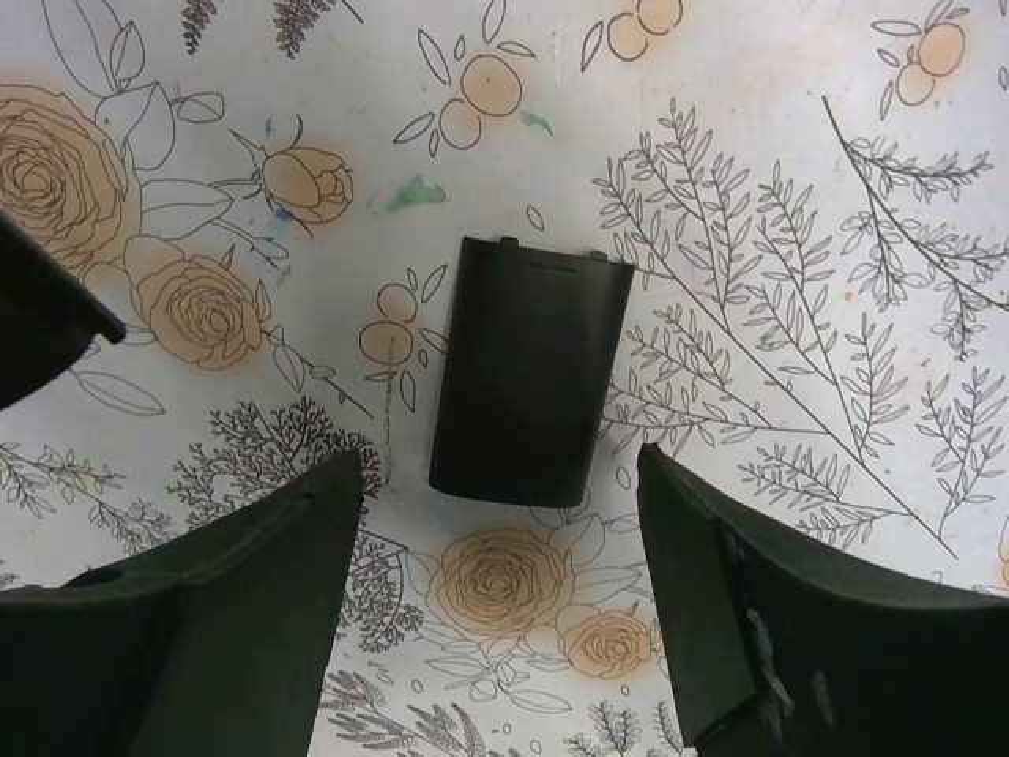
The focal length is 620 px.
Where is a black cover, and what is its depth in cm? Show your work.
Position in the image: (538, 316)
Edges: (447, 360), (605, 390)
Apparent size = √((605 - 447)² + (390 - 360)²) = 161 px
Real size ≈ 3.8 cm
Depth = focal length · real size / apparent size = 620 · 3.8 / 161 = 14.6 cm
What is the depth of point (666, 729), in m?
0.203
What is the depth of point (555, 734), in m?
0.201
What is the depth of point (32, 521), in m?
0.161
